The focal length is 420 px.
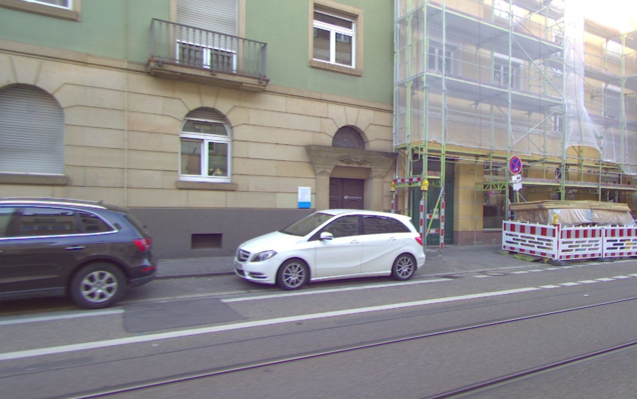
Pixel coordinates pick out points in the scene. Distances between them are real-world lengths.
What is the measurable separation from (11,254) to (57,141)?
487cm

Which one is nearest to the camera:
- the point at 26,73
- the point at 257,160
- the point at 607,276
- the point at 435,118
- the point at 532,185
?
the point at 607,276

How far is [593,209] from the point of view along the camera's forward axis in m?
14.0

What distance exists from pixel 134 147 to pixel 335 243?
223 inches

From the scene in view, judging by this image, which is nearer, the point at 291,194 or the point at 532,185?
the point at 291,194

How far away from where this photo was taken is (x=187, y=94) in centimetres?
1145

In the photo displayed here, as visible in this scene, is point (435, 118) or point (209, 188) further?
point (435, 118)

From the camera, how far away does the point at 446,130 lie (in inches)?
607

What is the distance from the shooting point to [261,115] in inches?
485

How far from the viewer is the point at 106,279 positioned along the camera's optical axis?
23.0 ft

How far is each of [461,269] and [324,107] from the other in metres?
6.20

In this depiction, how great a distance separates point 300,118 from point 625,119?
15570 mm

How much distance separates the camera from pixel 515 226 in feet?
44.0

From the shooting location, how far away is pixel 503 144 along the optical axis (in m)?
16.8

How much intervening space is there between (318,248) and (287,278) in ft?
2.81

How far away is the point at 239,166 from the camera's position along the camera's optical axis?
12.0m

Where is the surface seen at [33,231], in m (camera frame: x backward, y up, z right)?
(-6.65, -0.46, -4.17)

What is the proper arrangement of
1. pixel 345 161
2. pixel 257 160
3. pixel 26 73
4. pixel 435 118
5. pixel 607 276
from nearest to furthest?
pixel 607 276, pixel 26 73, pixel 257 160, pixel 345 161, pixel 435 118

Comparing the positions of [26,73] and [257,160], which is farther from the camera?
[257,160]

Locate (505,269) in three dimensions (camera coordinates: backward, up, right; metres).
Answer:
(-10.36, -1.71, 4.73)

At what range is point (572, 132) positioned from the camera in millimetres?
16104

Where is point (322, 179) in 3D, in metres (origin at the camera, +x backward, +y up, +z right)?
(-13.11, 0.59, 0.14)

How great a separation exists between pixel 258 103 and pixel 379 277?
6.01 m
